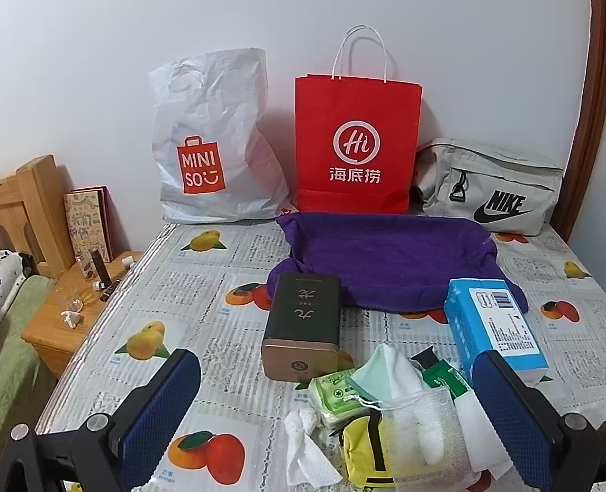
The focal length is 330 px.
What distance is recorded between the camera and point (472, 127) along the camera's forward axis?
0.64 metres

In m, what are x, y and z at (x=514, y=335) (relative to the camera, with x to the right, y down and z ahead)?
(0.243, 0.103, 0.308)

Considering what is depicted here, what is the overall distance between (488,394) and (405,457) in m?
0.20

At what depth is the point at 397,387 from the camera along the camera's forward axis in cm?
27.6

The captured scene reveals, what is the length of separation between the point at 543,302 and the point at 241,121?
1.931ft

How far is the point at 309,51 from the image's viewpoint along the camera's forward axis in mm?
592

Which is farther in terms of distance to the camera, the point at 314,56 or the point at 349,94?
the point at 314,56

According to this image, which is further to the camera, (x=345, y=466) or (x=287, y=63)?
(x=287, y=63)

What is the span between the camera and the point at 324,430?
11.47 inches

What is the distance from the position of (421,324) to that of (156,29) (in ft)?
2.61

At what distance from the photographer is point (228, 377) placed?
1.132 ft

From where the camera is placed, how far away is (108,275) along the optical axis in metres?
0.78

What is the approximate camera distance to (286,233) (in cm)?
55.1

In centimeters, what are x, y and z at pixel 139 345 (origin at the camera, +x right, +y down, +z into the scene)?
(-21.8, 12.7, 37.7)

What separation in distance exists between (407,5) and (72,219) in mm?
1018

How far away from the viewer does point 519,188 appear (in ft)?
1.83

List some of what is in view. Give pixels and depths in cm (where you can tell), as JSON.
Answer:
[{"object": "wooden bedside stand", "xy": [57, 324]}, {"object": "crumpled white tissue", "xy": [306, 448], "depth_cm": 26.2}, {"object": "purple towel", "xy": [389, 257], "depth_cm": 52.9}, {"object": "mesh pouch", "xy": [422, 436]}, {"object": "green tissue pack", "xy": [334, 391], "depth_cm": 30.3}, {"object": "dark tin", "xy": [303, 316], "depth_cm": 34.5}]
